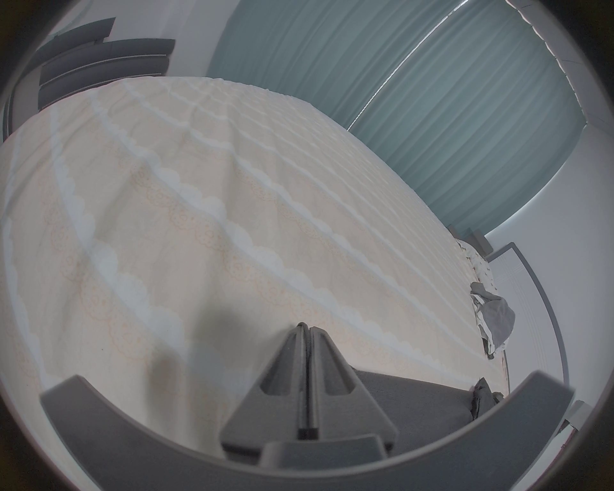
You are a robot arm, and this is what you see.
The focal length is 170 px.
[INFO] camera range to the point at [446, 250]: 54.7 centimetres
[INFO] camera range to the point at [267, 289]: 11.1 centimetres
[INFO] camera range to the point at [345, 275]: 15.9 centimetres
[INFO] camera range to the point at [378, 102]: 91.7 centimetres
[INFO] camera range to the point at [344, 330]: 12.4 centimetres
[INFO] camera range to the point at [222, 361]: 7.2 centimetres
